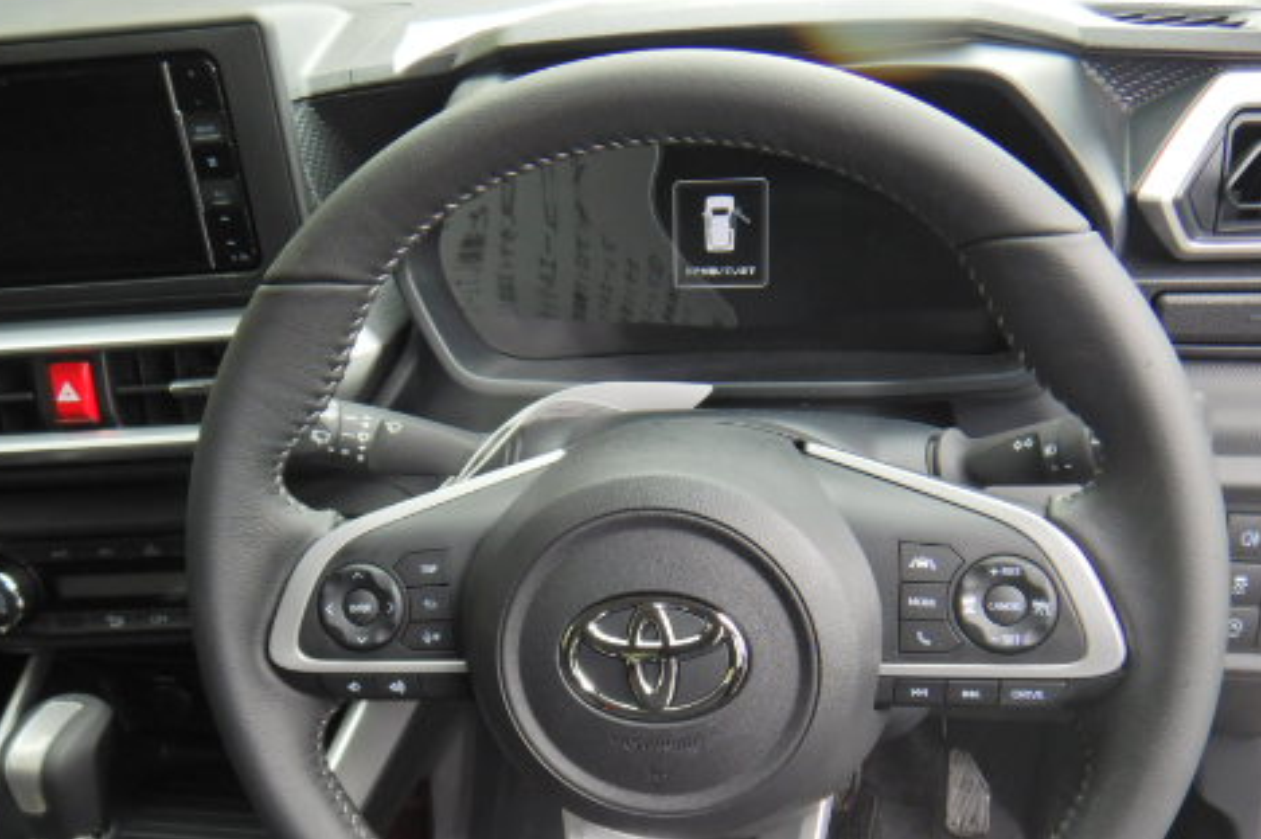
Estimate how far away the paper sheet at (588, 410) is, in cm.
50.0
